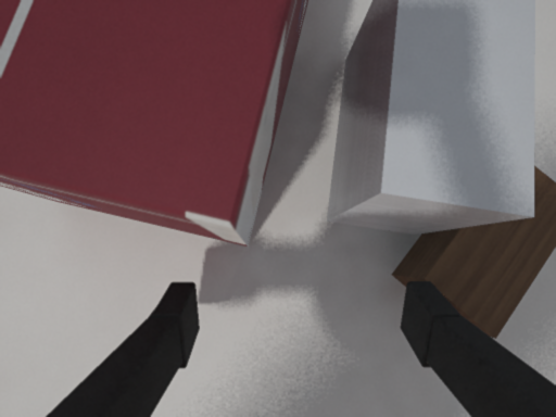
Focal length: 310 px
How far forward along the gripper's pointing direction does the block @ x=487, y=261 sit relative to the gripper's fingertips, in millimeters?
roughly 5 millimeters
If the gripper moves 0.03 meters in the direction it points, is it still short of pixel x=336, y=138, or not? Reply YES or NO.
YES
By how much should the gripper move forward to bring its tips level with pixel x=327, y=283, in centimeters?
roughly 2.4 centimeters
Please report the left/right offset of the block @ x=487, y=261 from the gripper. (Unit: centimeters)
right: 7.1 centimeters
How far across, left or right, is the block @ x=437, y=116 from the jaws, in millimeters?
right: 36 millimeters
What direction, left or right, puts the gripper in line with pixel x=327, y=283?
right
